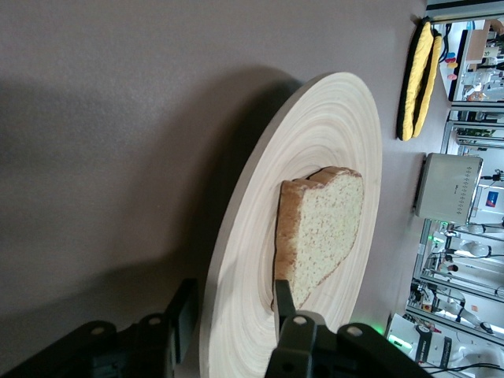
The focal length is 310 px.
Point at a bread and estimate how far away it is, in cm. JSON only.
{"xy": [320, 206], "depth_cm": 25.7}
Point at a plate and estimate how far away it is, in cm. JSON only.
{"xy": [326, 126], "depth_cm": 25.1}
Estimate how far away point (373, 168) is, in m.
0.354
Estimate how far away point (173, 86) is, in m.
0.158
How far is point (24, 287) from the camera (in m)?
0.118
